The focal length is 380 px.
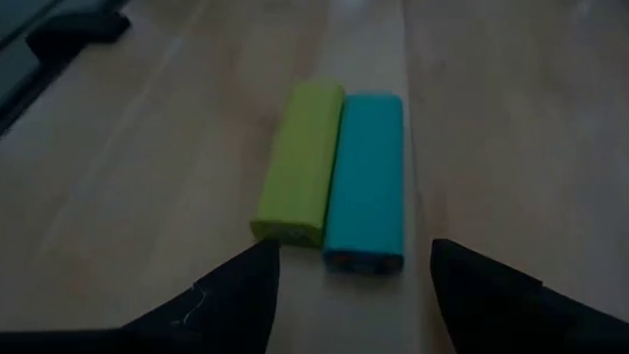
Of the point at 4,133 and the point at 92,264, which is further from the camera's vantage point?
the point at 4,133

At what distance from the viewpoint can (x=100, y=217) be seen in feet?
0.474

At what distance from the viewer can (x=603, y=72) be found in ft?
0.581

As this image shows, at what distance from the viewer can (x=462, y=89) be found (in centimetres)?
17.7

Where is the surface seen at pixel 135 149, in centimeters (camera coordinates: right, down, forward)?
(-8.0, -1.2, 16.9)

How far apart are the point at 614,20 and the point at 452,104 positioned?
0.122 m

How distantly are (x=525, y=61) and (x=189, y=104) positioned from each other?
0.170m

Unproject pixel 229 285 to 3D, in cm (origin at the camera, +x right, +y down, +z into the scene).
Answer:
(-1.7, 2.2, 7.4)

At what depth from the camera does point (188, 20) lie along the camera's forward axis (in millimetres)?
247

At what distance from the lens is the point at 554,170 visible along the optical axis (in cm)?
14.1

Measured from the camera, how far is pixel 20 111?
19.6cm

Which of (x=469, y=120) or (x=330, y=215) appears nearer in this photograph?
(x=330, y=215)

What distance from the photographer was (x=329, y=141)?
0.143 m

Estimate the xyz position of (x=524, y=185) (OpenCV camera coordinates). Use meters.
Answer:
(0.078, 0.003, 0.137)

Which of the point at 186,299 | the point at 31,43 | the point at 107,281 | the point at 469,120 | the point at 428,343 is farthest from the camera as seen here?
the point at 31,43

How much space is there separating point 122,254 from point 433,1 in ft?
0.735

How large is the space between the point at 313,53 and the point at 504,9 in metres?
0.120

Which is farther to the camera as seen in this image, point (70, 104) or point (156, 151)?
point (70, 104)

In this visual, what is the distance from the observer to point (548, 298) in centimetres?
6.9

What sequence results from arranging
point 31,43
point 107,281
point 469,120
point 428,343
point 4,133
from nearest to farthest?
point 428,343 < point 107,281 < point 469,120 < point 4,133 < point 31,43

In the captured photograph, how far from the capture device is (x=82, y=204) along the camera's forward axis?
150mm

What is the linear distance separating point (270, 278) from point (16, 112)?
0.186 metres

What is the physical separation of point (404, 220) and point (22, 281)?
0.440 ft
